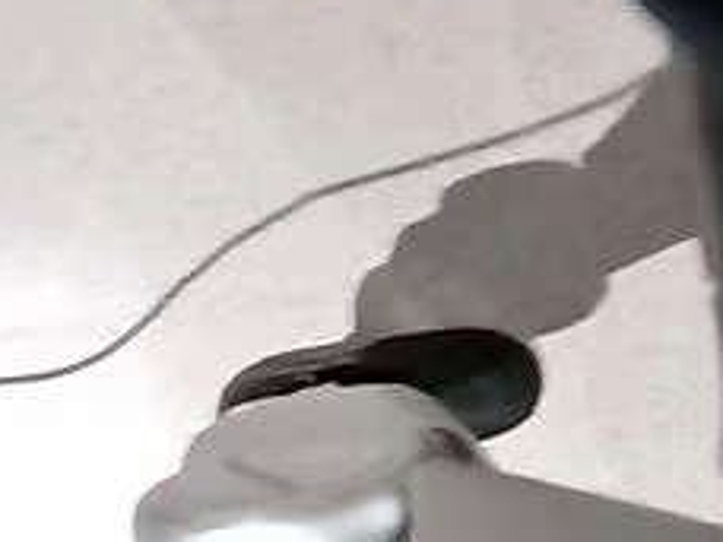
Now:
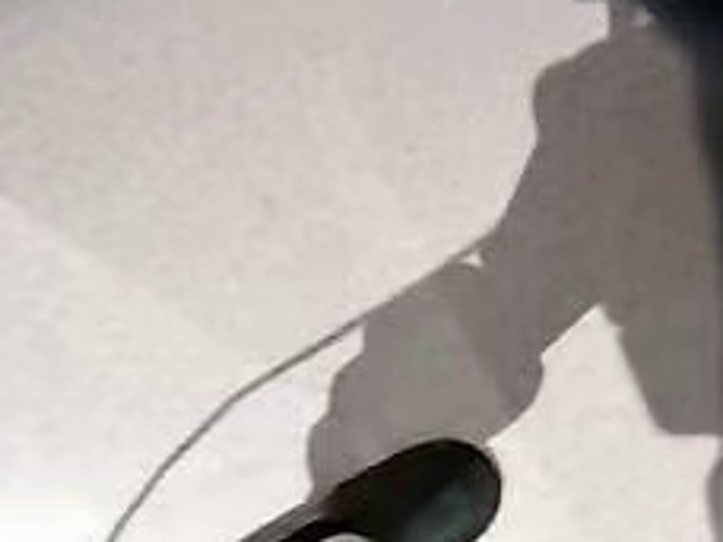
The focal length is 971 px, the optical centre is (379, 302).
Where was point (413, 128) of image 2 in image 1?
[557, 7]
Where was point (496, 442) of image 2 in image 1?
[542, 345]
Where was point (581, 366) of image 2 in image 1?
[653, 295]
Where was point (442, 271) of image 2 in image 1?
[540, 163]
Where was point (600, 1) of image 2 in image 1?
out of view
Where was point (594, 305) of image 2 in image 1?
[682, 240]
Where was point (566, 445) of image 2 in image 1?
[614, 368]
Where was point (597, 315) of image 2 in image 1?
[682, 250]
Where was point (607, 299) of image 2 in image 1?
[697, 237]
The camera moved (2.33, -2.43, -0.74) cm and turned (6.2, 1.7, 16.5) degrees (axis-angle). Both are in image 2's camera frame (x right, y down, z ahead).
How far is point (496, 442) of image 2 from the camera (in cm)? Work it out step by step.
In image 1: (542, 345)
Lens distortion: small
Without the rotation = (542, 345) rotated by (-6.2, -1.7, -16.5) degrees = (535, 405)
Shift in x = 535 - 496 = 39 px
Pixels from centre = 535 - 379 = 156 px
Depth = (focal length * move right - pixels from centre * move ahead) / shift = (971 * 2.33 - 156 * (-0.74)) / 39 = (2262.43 - (-115.44)) / 39 = 2377.87 / 39 = 61.0 cm
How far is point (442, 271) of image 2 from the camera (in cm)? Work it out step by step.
In image 1: (540, 163)
Lens distortion: small
Without the rotation = (540, 163) rotated by (-6.2, -1.7, -16.5) degrees = (479, 233)
Shift in y = 233 - 271 = -38 px
Pixels from centre = 233 - 302 = -69 px
Depth = (focal length * move down - pixels from centre * move ahead) / shift = (971 * (-2.43) - (-69) * (-0.74)) / (-38) = (-2359.53 - 51.06) / (-38) = -2410.59 / (-38) = 63.4 cm
